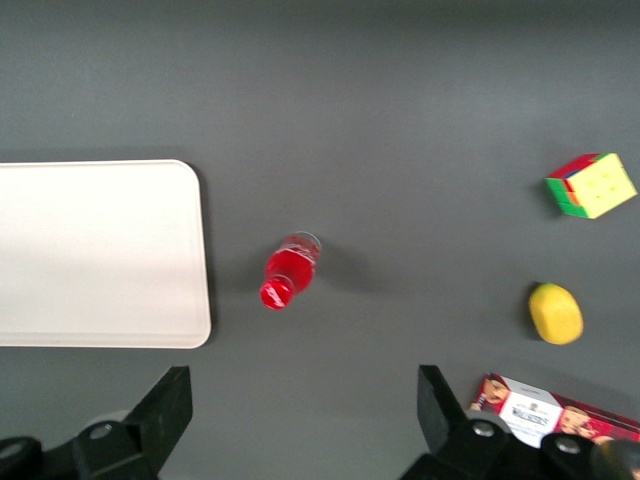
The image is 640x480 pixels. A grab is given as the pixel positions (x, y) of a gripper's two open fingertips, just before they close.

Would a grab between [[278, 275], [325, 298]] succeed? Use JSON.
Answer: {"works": false, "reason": "finger_hits_object"}

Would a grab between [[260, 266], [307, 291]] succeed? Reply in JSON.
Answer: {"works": true}

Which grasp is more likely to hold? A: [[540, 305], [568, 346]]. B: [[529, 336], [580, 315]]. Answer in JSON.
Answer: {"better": "B", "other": "finger_hits_object"}

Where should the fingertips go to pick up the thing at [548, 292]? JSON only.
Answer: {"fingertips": [[519, 319], [581, 303]]}

